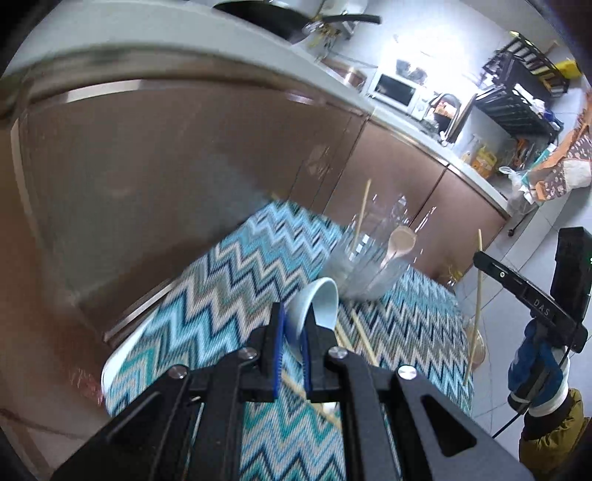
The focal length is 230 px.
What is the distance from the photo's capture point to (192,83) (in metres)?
0.164

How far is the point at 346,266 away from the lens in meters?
0.343

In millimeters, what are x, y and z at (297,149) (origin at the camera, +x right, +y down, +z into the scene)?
(10, -229, 490)

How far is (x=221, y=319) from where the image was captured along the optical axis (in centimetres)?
28.4

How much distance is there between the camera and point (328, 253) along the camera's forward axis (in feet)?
1.567

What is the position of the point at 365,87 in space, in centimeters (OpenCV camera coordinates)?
(50.9, -112.8, 123.4)

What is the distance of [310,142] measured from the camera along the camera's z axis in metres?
0.532

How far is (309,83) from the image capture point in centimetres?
33.3

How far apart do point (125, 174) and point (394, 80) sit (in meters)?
1.661

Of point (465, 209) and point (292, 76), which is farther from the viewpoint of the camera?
point (465, 209)

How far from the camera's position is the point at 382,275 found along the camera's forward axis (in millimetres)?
355

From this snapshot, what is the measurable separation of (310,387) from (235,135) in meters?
0.309

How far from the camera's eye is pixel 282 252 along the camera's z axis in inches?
16.85

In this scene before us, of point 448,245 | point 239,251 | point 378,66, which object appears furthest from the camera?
point 378,66

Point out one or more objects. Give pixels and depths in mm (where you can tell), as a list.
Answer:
- zigzag mat (222, 296): 312 mm
- white ceramic spoon (316, 301)
- basket (370, 270): 343 mm

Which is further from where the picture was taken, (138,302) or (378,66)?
(378,66)

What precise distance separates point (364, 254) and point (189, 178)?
263mm

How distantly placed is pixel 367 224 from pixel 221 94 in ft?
0.891
